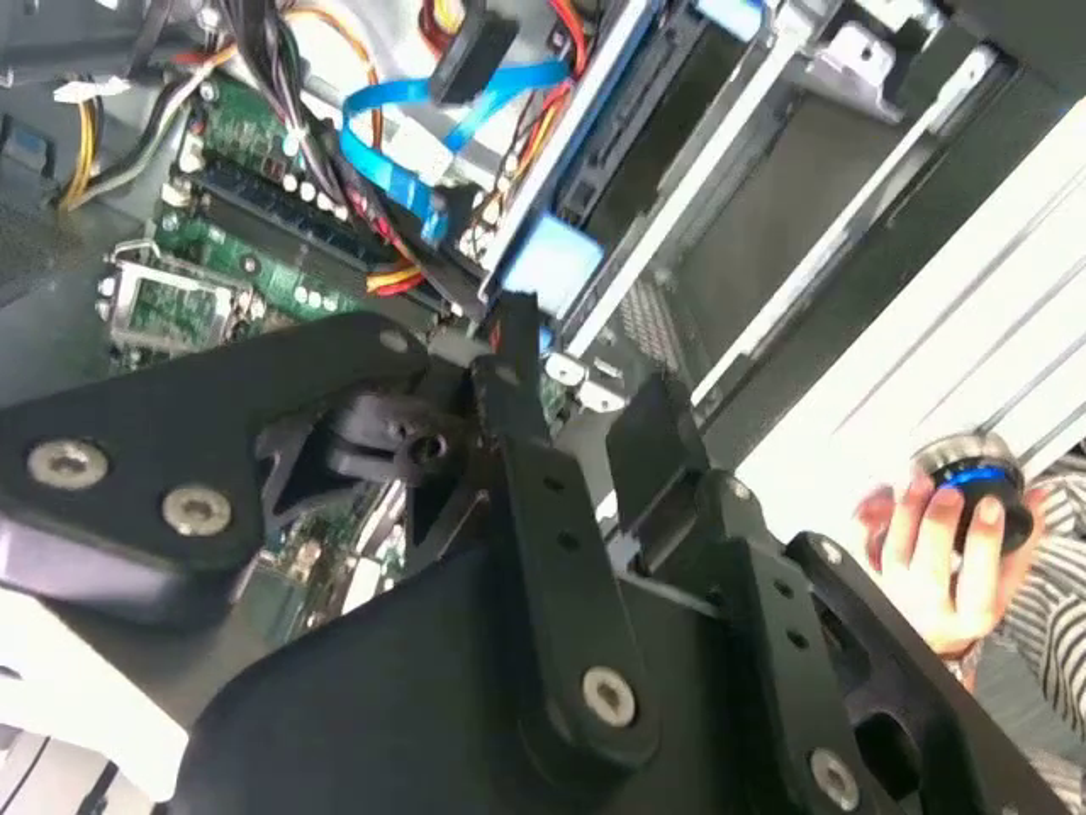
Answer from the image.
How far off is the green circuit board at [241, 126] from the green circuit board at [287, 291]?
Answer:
I'd say 85 millimeters.
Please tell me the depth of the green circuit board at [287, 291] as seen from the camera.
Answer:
It's 364 millimeters away.
